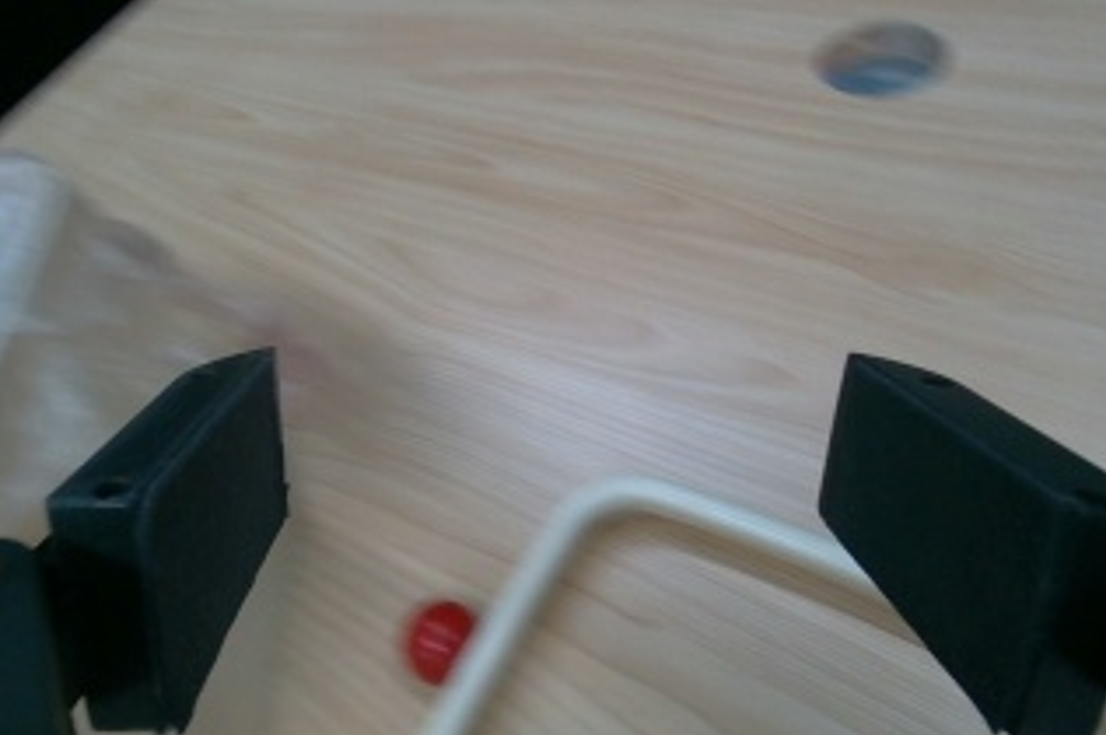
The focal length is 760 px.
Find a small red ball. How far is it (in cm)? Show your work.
Position in the image: (439, 628)
Opposite edges: (417, 673), (452, 604)
Size in the image = sqrt((452 - 417)^2 + (673 - 604)^2) = 77 px
Real size: about 2.2 cm
Distance = focal length * real size / size in the image = 760 * 2.2 / 77 = 21.7 cm
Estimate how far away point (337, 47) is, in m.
0.474
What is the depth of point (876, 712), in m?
0.196
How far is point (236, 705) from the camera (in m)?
0.251
